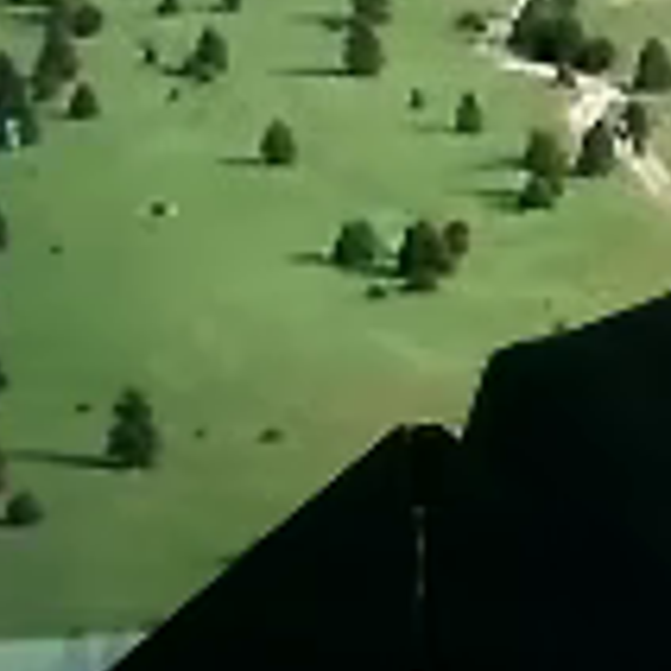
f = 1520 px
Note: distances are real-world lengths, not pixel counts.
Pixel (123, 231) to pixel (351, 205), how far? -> Roughly 52 millimeters.
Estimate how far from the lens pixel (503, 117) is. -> 320 millimeters from the camera.
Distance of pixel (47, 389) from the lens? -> I'd say 348 millimeters.
